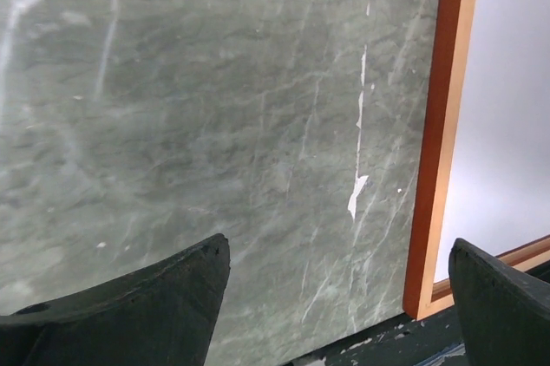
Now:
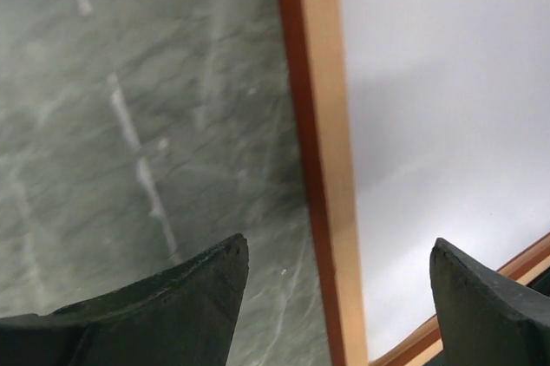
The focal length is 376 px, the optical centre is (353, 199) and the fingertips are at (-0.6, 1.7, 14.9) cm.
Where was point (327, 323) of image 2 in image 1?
[411, 242]
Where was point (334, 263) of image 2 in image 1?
[434, 196]
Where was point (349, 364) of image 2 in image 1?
[424, 271]
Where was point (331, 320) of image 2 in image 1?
[414, 240]
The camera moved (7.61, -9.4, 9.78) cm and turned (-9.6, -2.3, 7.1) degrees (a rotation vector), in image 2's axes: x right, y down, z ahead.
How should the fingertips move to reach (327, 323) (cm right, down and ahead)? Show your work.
Match in image 1: (411, 242)
Lens distortion: small
Corrected for the turn = (411, 242) rotated by (9.6, 2.3, -7.1) degrees = (427, 171)
Disparity in y = 171 - 323 = -152 px
Pixels from centre = 171 - 199 = -28 px
Depth = (focal length × move down - pixels from centre × move ahead) / disparity = (376 × (-9.4) - (-28) × 9.78) / (-152) = (-3534.4 - (-273.84)) / (-152) = -3260.56 / (-152) = 21.5 cm
Right of the camera = (x - centre x) × depth / focal length = (327 - 353) × 21.5 / 376 = -1.5 cm
Down from the camera = (y - centre y) × depth / focal length = (323 - 199) × 21.5 / 376 = 7.1 cm
From the fingertips = (right, down, depth) - fingertips = (-1.5, 7.1, 21.5) - (-0.6, 1.7, 14.9) = (-0.9, 5.4, 6.6) cm
Between the fingers? no
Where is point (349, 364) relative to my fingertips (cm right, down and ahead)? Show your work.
Match in image 1: (424, 271)
Lens distortion: small
Corrected for the turn = (424, 271) rotated by (9.6, 2.3, -7.1) degrees = (443, 197)
Disparity in y = 197 - 364 = -167 px
Pixels from centre = 197 - 199 = -2 px
Depth = (focal length × move down - pixels from centre × move ahead) / disparity = (376 × (-9.4) - (-2) × 9.78) / (-167) = (-3534.4 - (-19.56)) / (-167) = -3514.84 / (-167) = 21.0 cm
Right of the camera = (x - centre x) × depth / focal length = (349 - 353) × 21.0 / 376 = -0.2 cm
Down from the camera = (y - centre y) × depth / focal length = (364 - 199) × 21.0 / 376 = 9.2 cm
From the fingertips = (right, down, depth) - fingertips = (-0.2, 9.2, 21.0) - (-0.6, 1.7, 14.9) = (0.4, 7.5, 6.1) cm
Between the fingers? no
